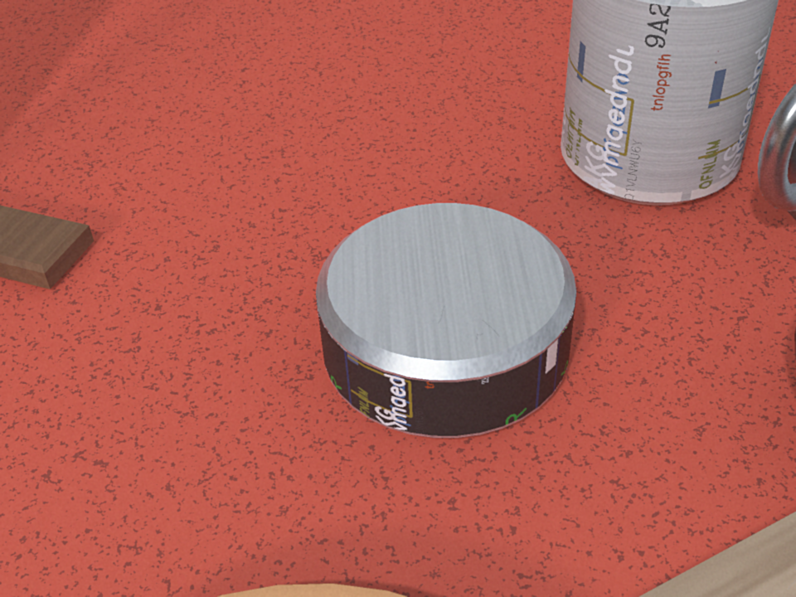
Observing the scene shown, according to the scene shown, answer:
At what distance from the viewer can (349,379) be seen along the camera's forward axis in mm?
324

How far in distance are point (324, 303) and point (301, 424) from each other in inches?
1.60

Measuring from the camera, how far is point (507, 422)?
0.323 metres

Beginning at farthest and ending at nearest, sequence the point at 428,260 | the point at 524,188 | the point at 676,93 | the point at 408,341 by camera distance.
the point at 524,188 > the point at 676,93 > the point at 428,260 > the point at 408,341

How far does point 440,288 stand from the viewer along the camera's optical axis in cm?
32.8

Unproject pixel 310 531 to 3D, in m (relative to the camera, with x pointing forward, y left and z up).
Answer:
(0.303, 0.026, -0.069)

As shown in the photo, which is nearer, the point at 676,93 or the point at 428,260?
the point at 428,260

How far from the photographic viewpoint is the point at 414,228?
351mm

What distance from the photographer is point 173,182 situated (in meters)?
0.435

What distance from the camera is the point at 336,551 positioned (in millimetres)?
298

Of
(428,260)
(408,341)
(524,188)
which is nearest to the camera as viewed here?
(408,341)

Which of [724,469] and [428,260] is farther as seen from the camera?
[428,260]

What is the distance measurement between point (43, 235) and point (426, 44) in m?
0.220

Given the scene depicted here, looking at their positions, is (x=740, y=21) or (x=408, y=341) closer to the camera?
(x=408, y=341)

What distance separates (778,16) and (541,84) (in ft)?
0.455

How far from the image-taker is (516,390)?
315mm

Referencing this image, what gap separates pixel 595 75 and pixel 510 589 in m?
0.195

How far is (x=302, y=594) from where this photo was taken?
265 millimetres

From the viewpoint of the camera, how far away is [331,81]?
49.1 cm

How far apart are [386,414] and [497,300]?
0.050 m

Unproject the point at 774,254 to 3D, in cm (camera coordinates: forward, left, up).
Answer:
(38.7, -14.3, 1.7)

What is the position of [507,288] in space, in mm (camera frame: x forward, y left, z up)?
(326, -35, 3)
